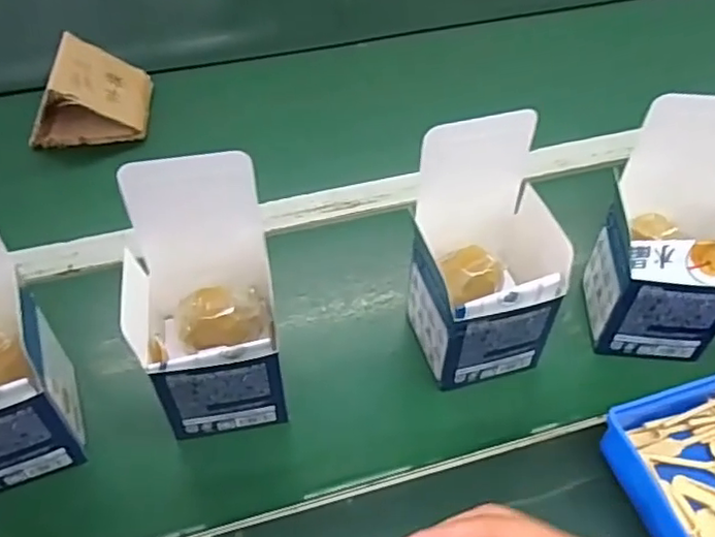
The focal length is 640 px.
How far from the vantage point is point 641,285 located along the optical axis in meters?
0.45

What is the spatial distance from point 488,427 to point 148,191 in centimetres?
29.4

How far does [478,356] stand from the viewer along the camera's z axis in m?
0.46

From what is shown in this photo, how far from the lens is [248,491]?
1.470ft

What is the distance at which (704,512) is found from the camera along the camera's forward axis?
0.41 meters

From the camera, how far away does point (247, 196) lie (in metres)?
0.41

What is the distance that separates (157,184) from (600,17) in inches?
31.56

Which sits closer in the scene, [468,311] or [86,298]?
[468,311]

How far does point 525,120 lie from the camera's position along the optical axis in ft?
1.36

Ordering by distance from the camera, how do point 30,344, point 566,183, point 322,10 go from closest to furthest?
point 30,344 < point 566,183 < point 322,10

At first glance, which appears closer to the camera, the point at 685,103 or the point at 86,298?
the point at 685,103

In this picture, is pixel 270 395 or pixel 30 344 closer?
pixel 30 344

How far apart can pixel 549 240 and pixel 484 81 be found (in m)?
0.54

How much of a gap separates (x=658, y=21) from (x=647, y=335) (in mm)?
669

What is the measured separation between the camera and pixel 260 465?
454 millimetres

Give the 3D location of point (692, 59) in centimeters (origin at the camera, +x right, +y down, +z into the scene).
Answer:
(51.0, -31.8, 97.4)

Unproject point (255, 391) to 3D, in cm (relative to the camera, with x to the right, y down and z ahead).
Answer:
(-6.8, 8.2, 42.6)

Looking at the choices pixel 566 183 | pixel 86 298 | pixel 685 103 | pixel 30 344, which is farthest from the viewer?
pixel 566 183

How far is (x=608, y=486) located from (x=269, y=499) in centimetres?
23.3

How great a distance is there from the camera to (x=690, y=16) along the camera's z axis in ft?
3.12

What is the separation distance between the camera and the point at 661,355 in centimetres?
49.5

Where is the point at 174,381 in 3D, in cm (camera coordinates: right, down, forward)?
(-11.5, 7.1, 40.1)

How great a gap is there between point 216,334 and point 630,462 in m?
0.28
